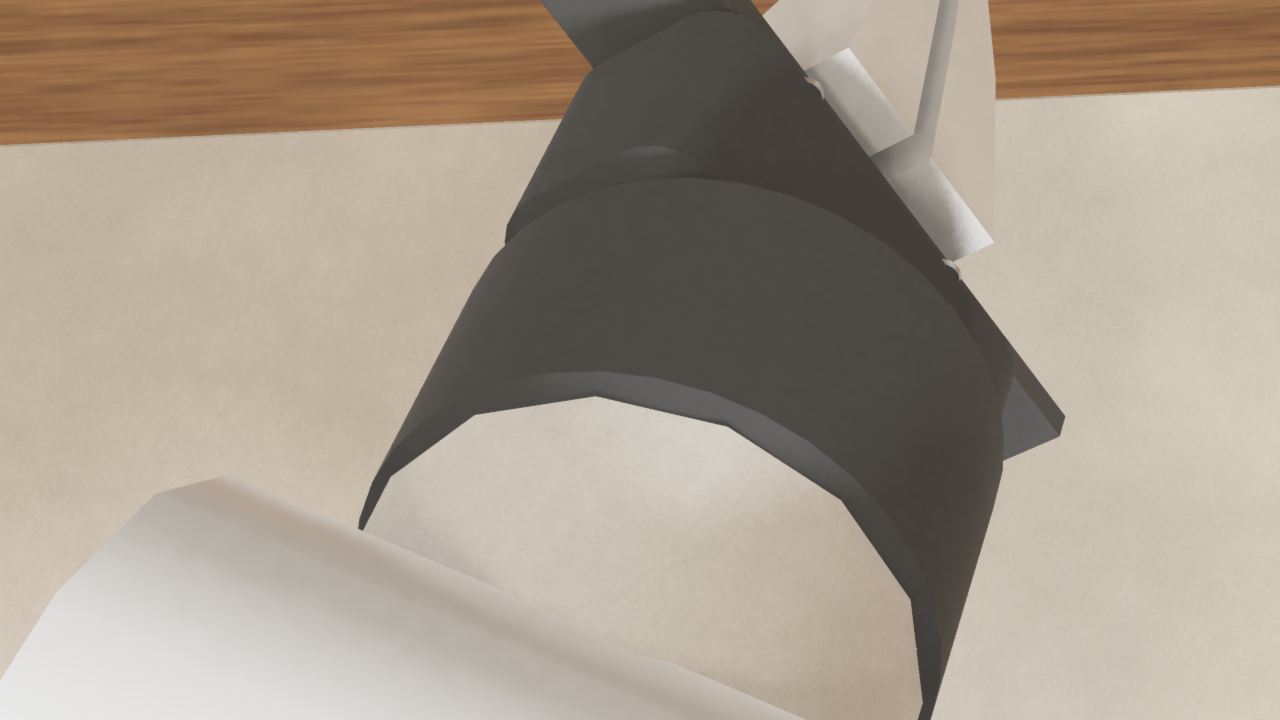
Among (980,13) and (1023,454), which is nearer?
(980,13)

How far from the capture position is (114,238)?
708mm

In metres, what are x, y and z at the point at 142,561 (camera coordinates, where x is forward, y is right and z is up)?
(0.369, -0.051, -0.021)

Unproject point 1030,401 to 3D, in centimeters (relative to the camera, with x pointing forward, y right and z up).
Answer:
(51.8, 5.6, -0.6)

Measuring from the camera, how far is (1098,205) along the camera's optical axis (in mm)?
714

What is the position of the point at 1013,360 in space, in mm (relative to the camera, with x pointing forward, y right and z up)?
(518, 54, 0)

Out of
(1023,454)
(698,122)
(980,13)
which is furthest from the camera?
(1023,454)

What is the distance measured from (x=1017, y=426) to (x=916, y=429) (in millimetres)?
89

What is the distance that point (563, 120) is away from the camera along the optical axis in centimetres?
48.9

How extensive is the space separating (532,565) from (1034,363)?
0.313m

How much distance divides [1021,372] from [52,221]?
0.847 feet

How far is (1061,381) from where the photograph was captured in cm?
69.2

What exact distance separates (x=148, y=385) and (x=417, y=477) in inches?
10.78

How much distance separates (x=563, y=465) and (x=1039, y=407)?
0.129 meters

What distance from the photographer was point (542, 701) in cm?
36.3

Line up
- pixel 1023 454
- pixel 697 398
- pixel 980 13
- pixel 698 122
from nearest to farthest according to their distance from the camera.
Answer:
pixel 697 398 < pixel 698 122 < pixel 980 13 < pixel 1023 454

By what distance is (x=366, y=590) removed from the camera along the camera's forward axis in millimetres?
372

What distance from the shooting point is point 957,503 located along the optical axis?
44.0 cm

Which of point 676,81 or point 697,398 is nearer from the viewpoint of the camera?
point 697,398

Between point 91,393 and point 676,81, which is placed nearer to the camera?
point 676,81

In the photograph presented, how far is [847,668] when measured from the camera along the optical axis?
1.333 ft

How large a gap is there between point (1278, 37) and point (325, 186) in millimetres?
1165

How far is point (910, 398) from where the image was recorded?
43.7 centimetres
